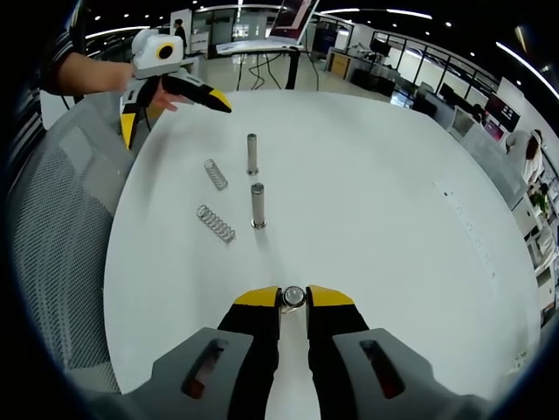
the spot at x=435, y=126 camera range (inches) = 25.0
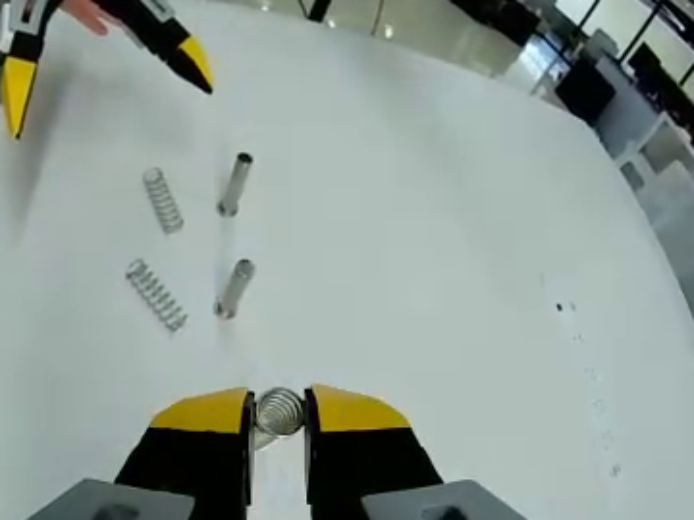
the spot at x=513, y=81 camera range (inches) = 128.3
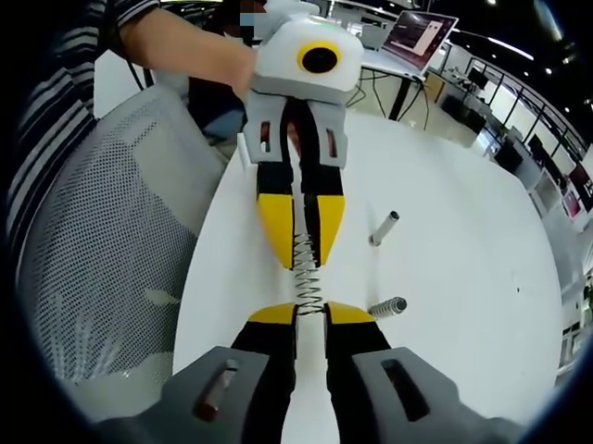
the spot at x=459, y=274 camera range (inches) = 8.6
